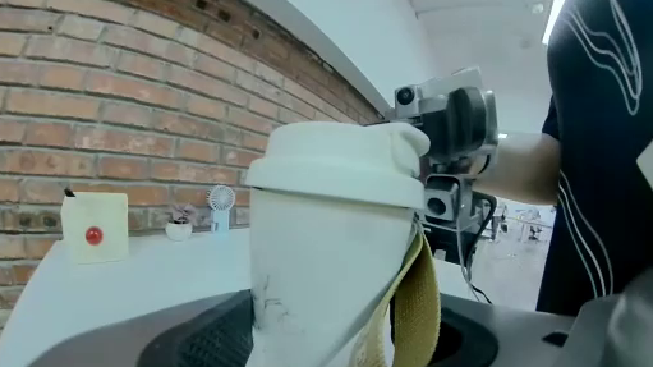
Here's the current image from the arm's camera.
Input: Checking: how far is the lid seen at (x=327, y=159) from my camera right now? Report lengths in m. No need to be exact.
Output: 0.06 m.
